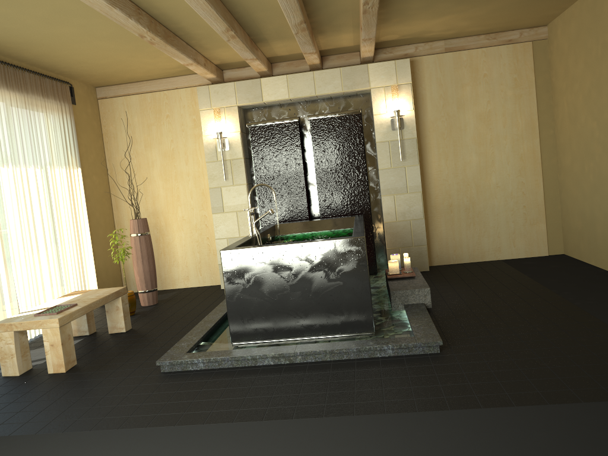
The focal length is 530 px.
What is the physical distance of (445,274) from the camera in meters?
5.83

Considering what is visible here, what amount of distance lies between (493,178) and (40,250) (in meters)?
5.00

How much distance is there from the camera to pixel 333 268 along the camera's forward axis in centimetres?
379

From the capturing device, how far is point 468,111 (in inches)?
244

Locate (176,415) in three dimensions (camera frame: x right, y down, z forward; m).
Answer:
(-0.69, 1.06, 2.86)

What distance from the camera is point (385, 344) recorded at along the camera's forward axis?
11.2ft

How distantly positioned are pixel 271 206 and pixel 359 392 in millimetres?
3588

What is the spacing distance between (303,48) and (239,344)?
3008mm

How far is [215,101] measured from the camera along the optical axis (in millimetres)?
6187

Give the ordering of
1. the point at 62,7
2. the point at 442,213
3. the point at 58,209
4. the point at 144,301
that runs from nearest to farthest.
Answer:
the point at 62,7 → the point at 58,209 → the point at 144,301 → the point at 442,213

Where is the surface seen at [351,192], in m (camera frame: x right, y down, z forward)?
(0.56, -0.32, 6.12)

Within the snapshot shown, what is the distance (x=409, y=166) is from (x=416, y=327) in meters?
2.71

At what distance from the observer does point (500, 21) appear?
5633 mm

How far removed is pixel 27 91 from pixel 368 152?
3718 millimetres

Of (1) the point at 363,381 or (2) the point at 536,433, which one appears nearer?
(2) the point at 536,433

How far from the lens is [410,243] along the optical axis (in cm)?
608

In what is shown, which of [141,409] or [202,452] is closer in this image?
[202,452]

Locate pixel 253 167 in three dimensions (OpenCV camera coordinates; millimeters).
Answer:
(-593, -618, 6222)

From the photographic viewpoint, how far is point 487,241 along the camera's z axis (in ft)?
20.7

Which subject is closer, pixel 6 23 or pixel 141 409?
pixel 141 409

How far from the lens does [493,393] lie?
2.69m

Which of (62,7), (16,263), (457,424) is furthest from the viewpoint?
(16,263)

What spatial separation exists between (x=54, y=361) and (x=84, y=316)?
103 cm
